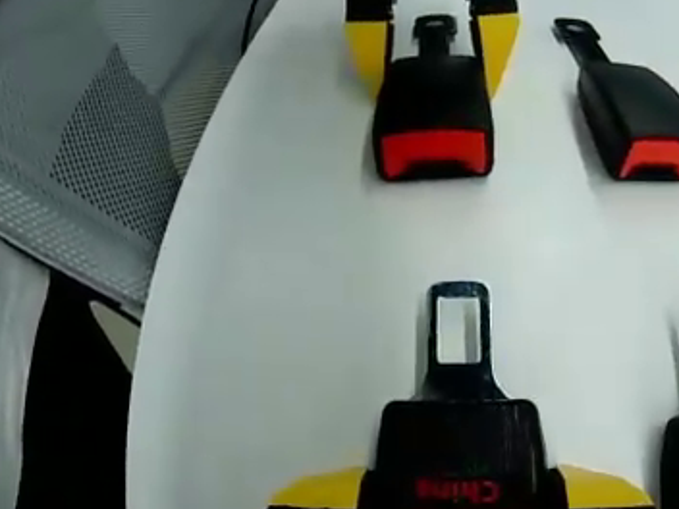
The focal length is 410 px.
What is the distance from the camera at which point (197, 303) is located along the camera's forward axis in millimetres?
173

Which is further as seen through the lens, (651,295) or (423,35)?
(423,35)

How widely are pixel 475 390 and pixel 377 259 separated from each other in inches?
2.60

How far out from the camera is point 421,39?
22.7 centimetres

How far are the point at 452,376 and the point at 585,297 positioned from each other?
0.062 m

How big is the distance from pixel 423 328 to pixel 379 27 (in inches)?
5.65

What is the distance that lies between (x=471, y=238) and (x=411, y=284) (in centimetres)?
3.2

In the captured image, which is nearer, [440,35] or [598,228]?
[598,228]

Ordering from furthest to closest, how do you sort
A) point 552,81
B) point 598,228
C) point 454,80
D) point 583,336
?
point 552,81 → point 454,80 → point 598,228 → point 583,336

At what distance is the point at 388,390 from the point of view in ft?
0.439

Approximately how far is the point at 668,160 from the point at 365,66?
0.501 ft

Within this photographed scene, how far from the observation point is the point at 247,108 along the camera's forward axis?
0.242m

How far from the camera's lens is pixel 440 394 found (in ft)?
0.397

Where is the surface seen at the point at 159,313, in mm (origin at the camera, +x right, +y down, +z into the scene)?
(-85, 24, 176)

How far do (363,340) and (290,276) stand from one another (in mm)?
43

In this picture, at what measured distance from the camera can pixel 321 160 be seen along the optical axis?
0.657 ft

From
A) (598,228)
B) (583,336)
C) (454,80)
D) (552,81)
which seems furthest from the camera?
(552,81)

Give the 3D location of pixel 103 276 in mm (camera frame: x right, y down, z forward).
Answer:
(-120, 7, 180)

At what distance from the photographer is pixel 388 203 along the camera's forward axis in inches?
6.95

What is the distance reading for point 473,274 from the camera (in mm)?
149

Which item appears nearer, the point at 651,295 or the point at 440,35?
the point at 651,295

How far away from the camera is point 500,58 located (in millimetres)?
179

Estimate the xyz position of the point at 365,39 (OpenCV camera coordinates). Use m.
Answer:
(0.007, -0.107, 0.184)
